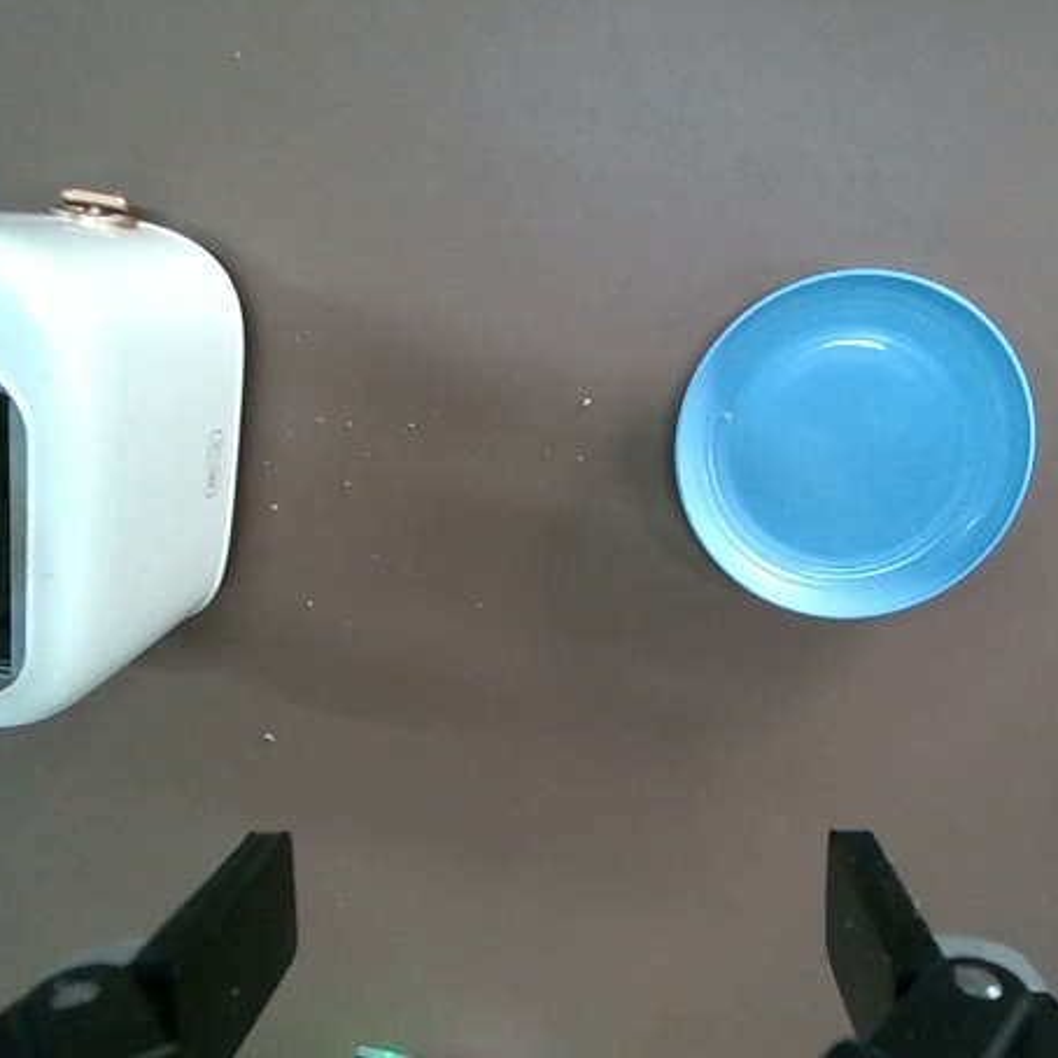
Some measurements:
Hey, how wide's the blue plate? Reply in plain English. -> About 19.6 centimetres.
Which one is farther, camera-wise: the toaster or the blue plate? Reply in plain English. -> That would be the blue plate.
